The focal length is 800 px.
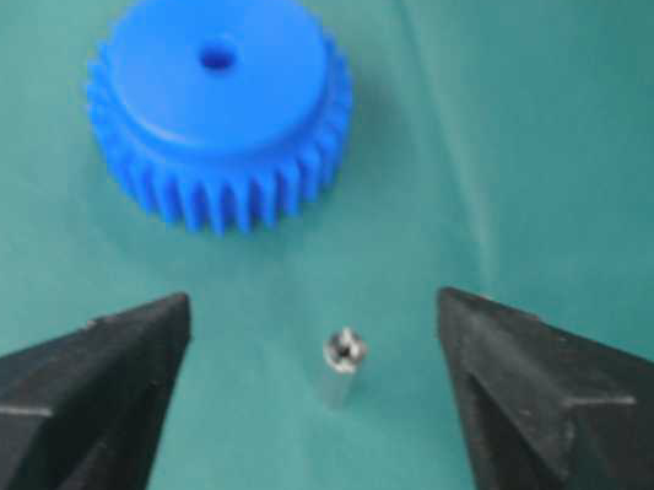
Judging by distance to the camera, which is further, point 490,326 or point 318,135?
point 318,135

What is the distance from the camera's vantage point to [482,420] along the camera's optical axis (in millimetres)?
136

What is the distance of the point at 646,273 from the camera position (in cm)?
28.1

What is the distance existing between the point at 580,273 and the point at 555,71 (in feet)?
0.297

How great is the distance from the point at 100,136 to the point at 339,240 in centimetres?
8.9

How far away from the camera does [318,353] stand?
0.262m

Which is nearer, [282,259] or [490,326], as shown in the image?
[490,326]

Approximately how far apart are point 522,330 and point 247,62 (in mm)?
173

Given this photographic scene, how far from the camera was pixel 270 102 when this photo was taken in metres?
0.260

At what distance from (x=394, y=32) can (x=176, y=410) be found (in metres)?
0.178

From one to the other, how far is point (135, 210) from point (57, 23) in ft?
0.321

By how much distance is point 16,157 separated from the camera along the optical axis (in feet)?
0.970

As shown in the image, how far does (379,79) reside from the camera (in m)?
0.320

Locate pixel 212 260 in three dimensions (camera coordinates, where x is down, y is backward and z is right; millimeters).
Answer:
(6, -277, -40)

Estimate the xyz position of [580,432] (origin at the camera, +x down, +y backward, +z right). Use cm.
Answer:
(2.1, -8.8, 2.8)

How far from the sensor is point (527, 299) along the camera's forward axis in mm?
273

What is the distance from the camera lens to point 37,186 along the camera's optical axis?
0.951 feet

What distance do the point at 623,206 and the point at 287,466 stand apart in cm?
15.4

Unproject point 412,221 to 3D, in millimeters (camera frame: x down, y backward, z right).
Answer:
(-8, -287, 31)

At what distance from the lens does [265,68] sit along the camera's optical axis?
265 mm
